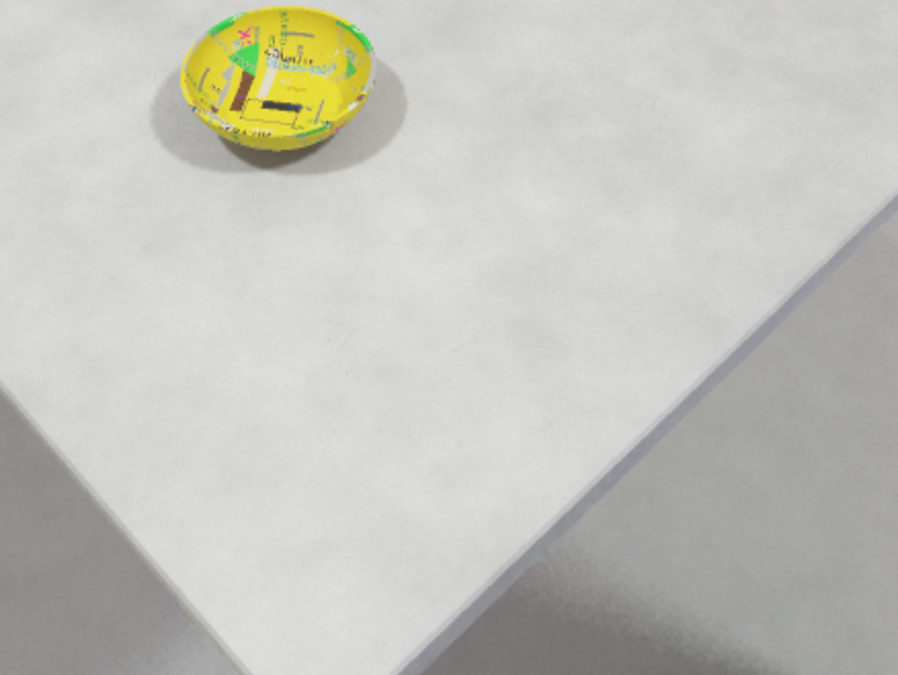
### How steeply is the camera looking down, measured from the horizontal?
55°

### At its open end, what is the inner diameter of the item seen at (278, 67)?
9.5cm

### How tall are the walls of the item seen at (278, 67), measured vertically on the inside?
2.5cm

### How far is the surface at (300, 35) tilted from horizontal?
55°

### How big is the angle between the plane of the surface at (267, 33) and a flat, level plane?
58°

